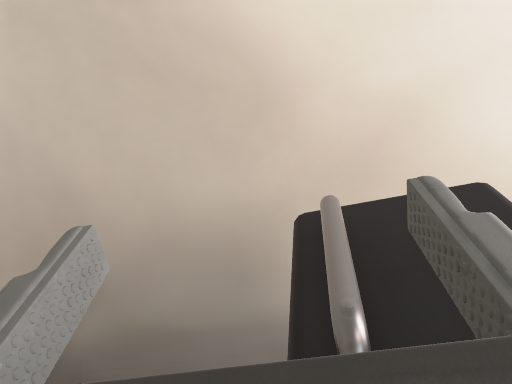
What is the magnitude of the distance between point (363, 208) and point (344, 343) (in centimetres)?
15.8

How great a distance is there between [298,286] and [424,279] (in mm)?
62

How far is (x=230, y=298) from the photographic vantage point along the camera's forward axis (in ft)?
1.98

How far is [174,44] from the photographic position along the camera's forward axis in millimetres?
487

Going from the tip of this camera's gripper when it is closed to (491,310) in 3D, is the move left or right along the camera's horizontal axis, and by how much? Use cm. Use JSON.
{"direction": "right", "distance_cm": 5.3}

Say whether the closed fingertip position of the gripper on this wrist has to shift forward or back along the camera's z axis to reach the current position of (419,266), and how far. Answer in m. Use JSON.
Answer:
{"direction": "forward", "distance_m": 0.059}

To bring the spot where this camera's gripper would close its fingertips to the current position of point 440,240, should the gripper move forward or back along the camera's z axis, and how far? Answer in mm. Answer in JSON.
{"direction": "back", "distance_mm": 35}

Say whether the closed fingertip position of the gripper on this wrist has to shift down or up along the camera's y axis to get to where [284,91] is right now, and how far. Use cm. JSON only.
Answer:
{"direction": "up", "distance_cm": 13.0}

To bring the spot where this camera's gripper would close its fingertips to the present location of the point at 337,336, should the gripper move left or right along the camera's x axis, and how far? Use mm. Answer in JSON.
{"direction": "right", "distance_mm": 31}

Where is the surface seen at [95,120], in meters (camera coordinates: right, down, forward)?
(-0.202, -0.090, 0.529)

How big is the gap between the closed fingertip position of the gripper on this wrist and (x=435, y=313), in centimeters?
9.0

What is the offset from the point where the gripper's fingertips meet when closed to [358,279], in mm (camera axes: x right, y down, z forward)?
(54, 32, 61)

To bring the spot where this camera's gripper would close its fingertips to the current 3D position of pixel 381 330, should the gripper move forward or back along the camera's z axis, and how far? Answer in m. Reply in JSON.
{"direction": "forward", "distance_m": 0.023}

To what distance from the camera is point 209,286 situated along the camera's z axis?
598 mm

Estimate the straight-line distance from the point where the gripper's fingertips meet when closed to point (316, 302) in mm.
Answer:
73

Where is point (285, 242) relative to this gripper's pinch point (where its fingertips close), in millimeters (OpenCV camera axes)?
(42, 55, 409)

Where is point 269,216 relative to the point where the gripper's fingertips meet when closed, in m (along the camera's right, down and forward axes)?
(0.020, 0.020, 0.399)

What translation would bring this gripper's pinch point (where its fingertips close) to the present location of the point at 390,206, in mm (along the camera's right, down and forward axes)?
(93, -3, 131)

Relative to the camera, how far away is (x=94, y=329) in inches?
25.50
